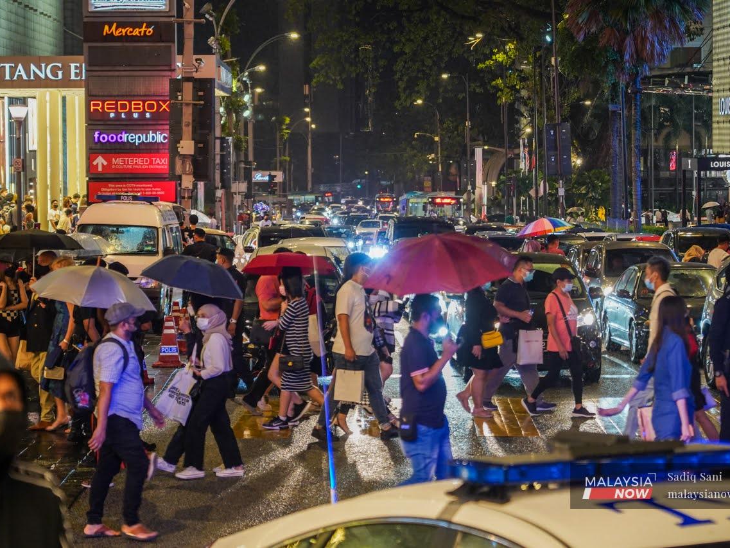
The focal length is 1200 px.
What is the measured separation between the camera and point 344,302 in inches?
436

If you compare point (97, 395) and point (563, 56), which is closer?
point (97, 395)

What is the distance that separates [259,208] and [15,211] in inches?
1180

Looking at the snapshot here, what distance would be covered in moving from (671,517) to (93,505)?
18.2 ft

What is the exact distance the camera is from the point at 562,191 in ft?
148

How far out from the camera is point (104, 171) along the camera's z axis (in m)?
39.8

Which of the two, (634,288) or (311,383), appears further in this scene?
(634,288)

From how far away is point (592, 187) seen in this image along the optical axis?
57.0 meters

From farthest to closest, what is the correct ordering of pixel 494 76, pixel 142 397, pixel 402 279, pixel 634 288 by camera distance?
pixel 494 76
pixel 634 288
pixel 402 279
pixel 142 397

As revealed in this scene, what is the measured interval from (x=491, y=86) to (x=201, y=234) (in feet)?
139

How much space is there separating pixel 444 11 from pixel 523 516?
3787cm

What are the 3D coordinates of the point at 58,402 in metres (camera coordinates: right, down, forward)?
(-3.14, 1.31, 12.33)

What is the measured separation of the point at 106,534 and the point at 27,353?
17.7 feet

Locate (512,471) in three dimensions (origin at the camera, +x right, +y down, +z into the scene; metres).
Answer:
(0.45, 0.60, 3.69)

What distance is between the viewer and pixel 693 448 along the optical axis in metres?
4.18

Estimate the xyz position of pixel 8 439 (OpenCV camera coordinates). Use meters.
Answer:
(-0.84, 0.39, 2.86)

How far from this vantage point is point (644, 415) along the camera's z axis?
8852 millimetres

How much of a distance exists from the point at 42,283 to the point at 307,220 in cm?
3900

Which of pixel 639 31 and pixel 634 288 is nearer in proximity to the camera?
pixel 634 288

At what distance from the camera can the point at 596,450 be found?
3.89 meters

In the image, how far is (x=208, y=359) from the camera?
9531 millimetres

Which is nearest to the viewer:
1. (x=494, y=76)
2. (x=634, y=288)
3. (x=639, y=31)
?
(x=634, y=288)

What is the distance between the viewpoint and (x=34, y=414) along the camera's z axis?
13.6 meters
